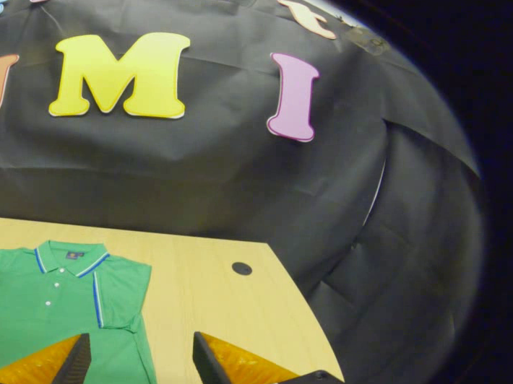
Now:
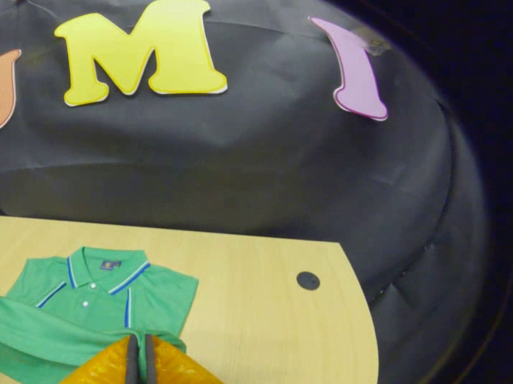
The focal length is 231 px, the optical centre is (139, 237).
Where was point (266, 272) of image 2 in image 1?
[208, 263]
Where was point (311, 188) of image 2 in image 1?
[243, 195]
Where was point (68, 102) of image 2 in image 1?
[51, 111]
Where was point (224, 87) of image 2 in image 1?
[181, 114]
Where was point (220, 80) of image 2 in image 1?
[179, 108]
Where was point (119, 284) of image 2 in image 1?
[85, 269]
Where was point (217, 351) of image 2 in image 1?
[176, 317]
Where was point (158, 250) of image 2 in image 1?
[115, 244]
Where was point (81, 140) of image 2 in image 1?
[56, 146]
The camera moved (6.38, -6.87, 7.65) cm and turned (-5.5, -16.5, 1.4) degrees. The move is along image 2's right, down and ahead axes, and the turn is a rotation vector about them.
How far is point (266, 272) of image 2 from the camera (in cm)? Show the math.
Match in image 1: (208, 263)
Lens distortion: too large to triangulate
Estimated depth ≈ 41.1 cm
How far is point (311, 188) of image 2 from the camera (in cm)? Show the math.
Match in image 1: (243, 195)
Lens distortion: too large to triangulate
Estimated depth ≈ 37.3 cm
